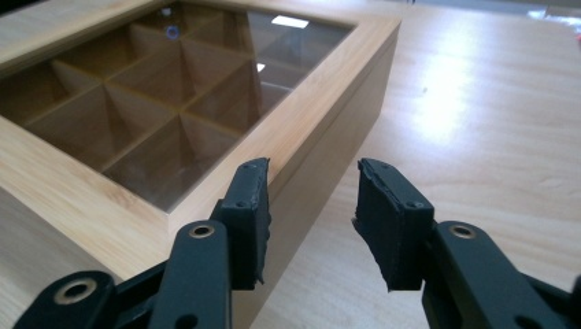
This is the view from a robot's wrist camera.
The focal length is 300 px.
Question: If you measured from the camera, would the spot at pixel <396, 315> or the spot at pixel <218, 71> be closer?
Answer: the spot at pixel <396, 315>

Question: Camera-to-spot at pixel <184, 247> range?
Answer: roughly 2.4 in

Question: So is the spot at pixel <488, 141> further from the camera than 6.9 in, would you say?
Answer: yes

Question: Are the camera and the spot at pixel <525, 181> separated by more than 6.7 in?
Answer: yes

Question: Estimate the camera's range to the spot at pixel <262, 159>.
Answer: roughly 3.8 in

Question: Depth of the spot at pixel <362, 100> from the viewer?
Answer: roughly 8.0 in

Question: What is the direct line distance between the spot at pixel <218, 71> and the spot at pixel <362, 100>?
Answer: roughly 4.4 in

